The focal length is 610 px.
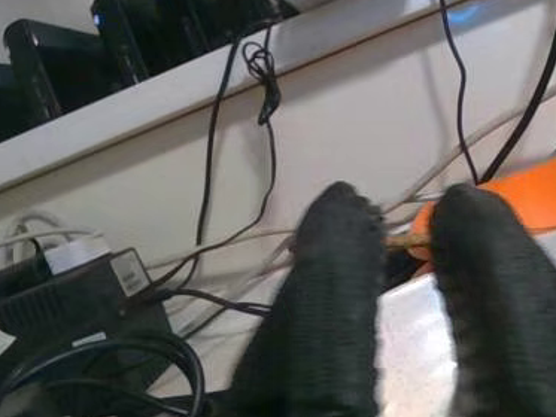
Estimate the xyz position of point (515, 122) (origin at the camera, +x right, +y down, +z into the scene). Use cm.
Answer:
(19.8, -7.1, 47.8)

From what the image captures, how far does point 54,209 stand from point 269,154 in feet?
0.734

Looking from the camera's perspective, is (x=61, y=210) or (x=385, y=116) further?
(x=61, y=210)

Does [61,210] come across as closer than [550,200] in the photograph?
No

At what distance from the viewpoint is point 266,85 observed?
46.5 cm

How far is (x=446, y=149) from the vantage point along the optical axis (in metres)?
0.503

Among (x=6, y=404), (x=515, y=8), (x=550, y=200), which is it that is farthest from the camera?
(x=515, y=8)

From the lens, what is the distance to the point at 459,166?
1.611 ft

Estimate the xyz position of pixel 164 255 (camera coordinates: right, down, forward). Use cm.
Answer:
(-10.5, 4.5, 58.8)

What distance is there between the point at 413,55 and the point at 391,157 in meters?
0.090

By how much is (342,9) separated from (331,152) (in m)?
0.124

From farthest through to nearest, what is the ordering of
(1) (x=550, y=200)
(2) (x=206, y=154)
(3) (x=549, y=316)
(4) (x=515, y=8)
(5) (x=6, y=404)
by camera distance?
(2) (x=206, y=154) → (4) (x=515, y=8) → (1) (x=550, y=200) → (5) (x=6, y=404) → (3) (x=549, y=316)

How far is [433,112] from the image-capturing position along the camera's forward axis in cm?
50.3

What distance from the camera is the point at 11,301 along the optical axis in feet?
1.602

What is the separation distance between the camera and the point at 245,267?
22.25 inches

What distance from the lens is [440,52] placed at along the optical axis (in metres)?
0.498

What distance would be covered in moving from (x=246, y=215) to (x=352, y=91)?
15.0cm

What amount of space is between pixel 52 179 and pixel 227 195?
0.175 m

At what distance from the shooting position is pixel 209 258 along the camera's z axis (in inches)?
22.53

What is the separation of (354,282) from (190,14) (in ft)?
1.800

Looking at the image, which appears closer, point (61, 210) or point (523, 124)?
point (523, 124)

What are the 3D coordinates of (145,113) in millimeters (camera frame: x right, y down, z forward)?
(-116, -84, 548)

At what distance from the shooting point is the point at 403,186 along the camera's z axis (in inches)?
20.44
